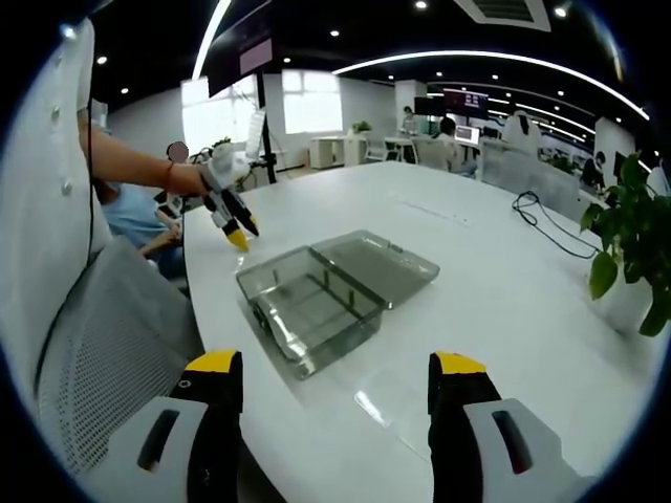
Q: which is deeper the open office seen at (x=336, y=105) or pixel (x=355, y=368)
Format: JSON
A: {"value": "open office seen at (x=336, y=105)"}
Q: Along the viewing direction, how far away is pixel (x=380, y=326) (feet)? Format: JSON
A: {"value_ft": 0.8}
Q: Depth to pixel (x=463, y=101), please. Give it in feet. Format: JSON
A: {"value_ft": 6.0}
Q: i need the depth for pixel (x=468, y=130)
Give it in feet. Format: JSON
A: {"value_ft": 6.8}
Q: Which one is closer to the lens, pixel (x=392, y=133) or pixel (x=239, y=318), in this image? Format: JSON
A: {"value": "pixel (x=239, y=318)"}
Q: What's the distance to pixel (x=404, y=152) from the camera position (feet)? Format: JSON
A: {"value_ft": 11.1}
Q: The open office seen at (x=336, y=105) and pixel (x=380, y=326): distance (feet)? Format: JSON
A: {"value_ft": 20.1}
